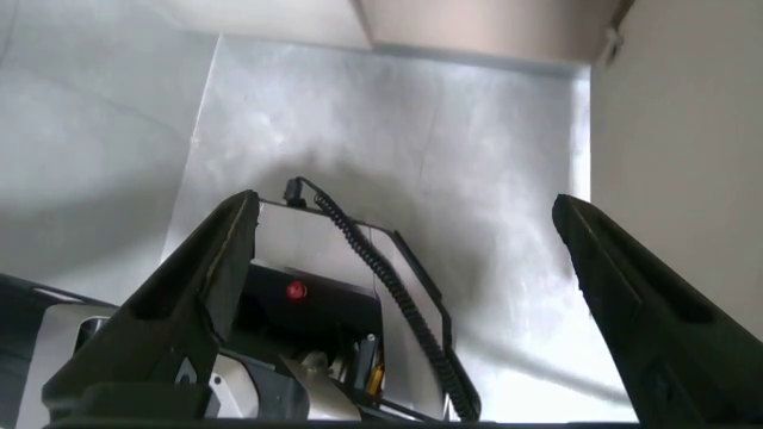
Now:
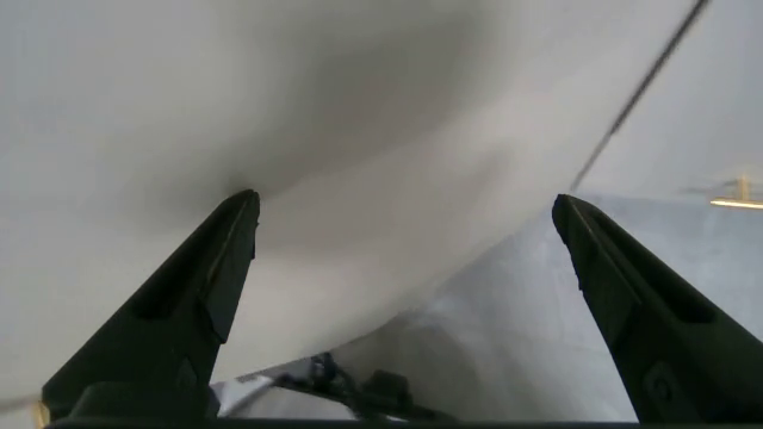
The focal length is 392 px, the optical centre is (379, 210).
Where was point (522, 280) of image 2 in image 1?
[532, 158]
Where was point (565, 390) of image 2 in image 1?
[559, 248]
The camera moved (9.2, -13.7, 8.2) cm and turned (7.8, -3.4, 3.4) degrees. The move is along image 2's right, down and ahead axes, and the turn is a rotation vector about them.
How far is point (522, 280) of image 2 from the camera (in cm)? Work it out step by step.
In image 1: (532, 158)
Lens distortion: small
Without the rotation = (532, 158) rotated by (-7.8, 3.4, -3.4) degrees = (556, 201)
Disparity in y = 201 - 280 = -79 px
Pixels from centre = 201 - 210 = -9 px
Depth = (focal length × move down - pixels from centre × move ahead) / disparity = (392 × (-13.7) - (-9) × 8.2) / (-79) = (-5370.4 - (-73.8)) / (-79) = -5296.6 / (-79) = 67.0 cm
